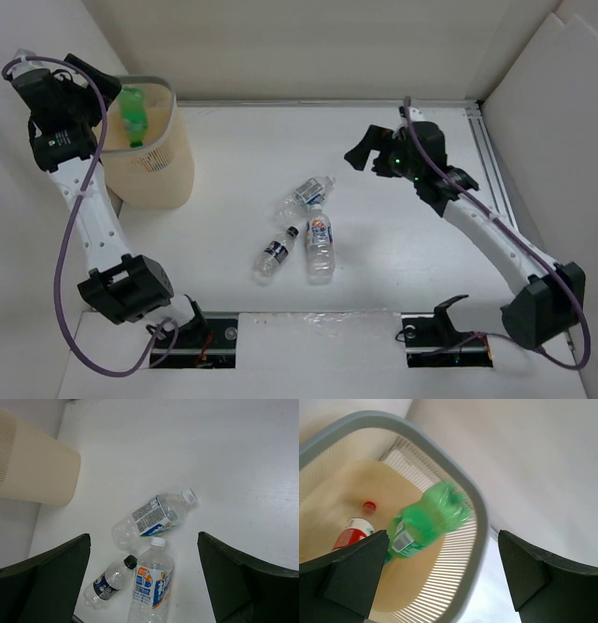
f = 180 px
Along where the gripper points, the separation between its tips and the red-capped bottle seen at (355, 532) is 8 centimeters.
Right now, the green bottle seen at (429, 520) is 12 centimeters from the gripper tips.
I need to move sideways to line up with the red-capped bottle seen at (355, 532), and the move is 15 centimeters to the left.
